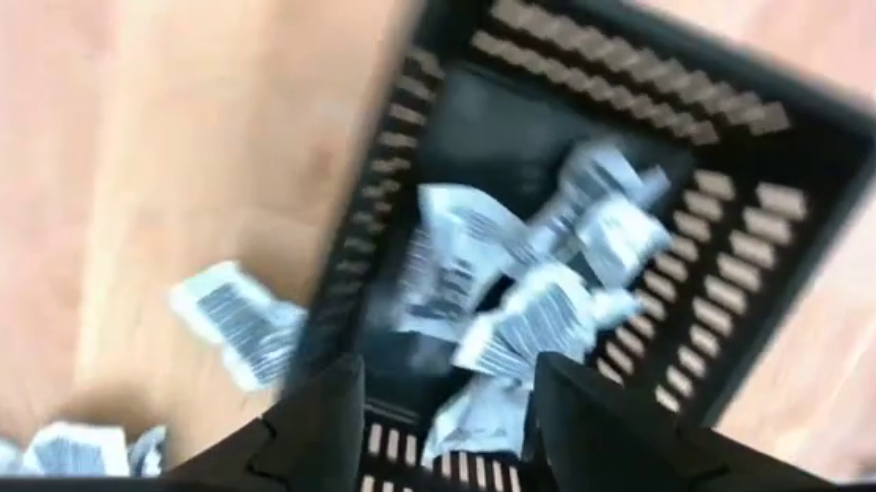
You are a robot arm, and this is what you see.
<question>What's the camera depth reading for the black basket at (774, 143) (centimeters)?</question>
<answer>From the lens, the black basket at (774, 143) is about 13.6 cm away.</answer>
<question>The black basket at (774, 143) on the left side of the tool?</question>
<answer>no</answer>
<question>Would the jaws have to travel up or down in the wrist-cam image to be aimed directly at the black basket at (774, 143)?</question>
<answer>For the fingers to point right at the black basket at (774, 143), the wrist-cam view says move up.</answer>
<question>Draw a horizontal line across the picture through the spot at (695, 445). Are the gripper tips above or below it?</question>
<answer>The gripper tips appear above the spot at (695, 445) in the picture.</answer>
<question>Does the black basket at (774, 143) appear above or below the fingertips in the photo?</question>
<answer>In the photo, the black basket at (774, 143) is above the fingertips.</answer>
